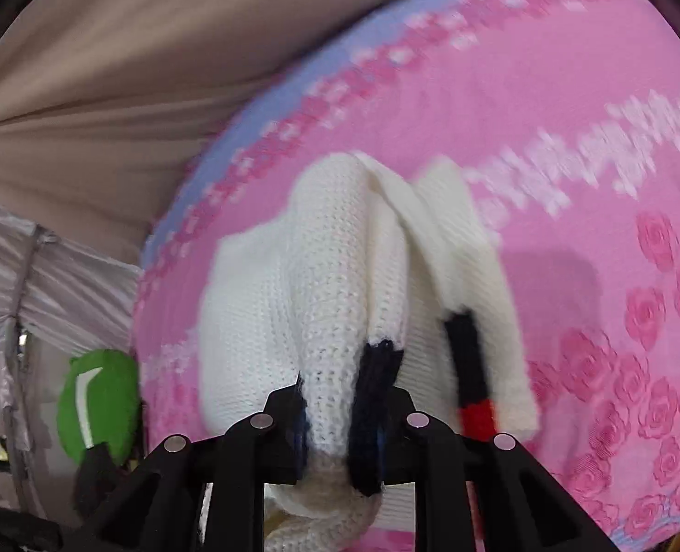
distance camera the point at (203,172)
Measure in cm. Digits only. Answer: 60.6
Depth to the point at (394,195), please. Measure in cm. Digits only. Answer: 17.6
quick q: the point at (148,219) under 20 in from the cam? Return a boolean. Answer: False
